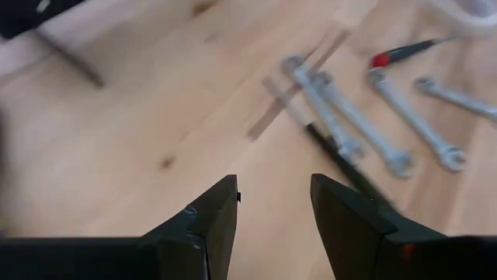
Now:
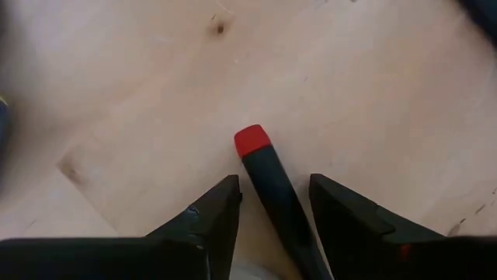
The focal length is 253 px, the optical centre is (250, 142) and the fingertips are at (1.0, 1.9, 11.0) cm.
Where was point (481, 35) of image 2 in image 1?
[326, 160]
